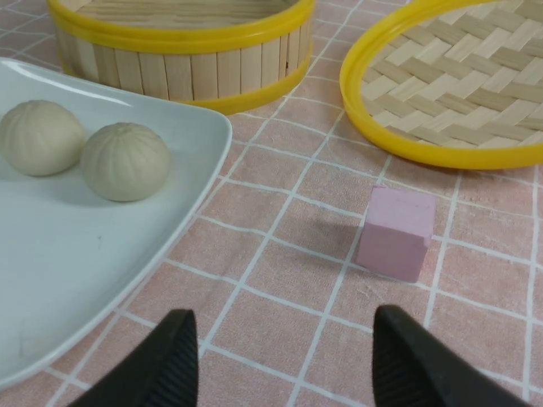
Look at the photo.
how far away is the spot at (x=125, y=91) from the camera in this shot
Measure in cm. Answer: Roughly 38.5 centimetres.
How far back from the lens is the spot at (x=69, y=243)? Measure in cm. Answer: I'd say 29.2 centimetres.
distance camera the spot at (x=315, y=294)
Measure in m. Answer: 0.274 metres.
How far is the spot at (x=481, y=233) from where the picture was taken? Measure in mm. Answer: About 315 millimetres from the camera.
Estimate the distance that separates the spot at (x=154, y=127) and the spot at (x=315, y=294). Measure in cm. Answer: roughly 18.0 centimetres
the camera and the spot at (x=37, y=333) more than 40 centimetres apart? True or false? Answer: false
